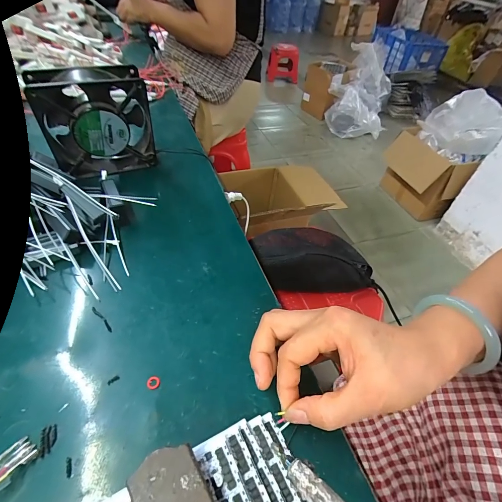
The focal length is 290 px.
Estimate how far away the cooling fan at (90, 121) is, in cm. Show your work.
Endpoints: (32, 112), (150, 112)
Physical size ≈ 14.4 cm
Apparent size = 150 - 32 = 118 px
Depth = focal length · physical size / apparent size = 290 · 14.4 / 118 = 35.4 cm
